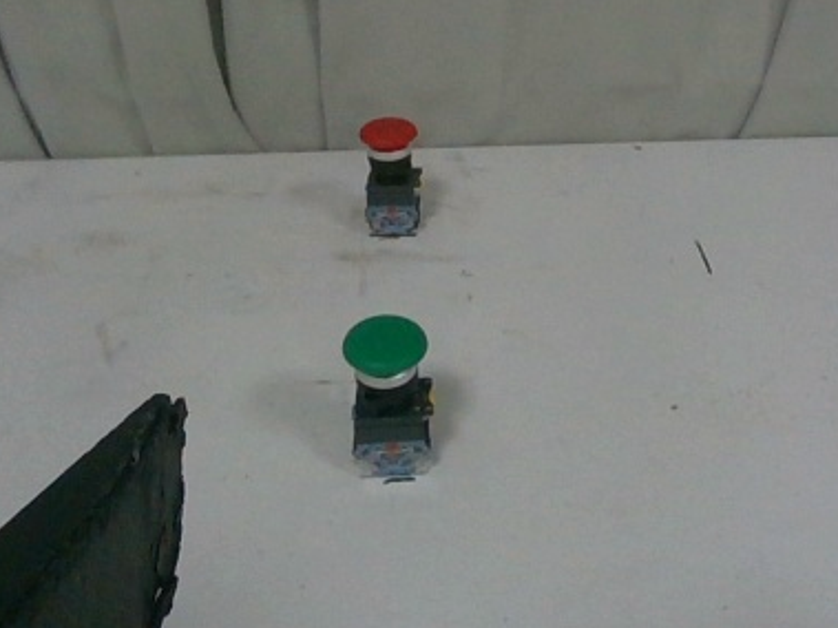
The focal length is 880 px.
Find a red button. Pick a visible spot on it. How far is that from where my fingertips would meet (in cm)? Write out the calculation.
Where the fingertips would meet: at (505, 398), depth ≈ 10.0 cm
Red button: at (388, 133), depth ≈ 58.2 cm
Ahead = object depth - fingertip depth = 58.2 - 10.0 = 48.2 cm
Right of the fingertips ≈ -4.0 cm
Down from the fingertips ≈ -6.7 cm
Distance = √(ahead² + right² + down²) = √(48.2² + (-4.0)² + (-6.7)²) = 48.8 cm
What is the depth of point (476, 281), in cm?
56.7
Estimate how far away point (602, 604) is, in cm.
36.9
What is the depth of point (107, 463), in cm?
8.4
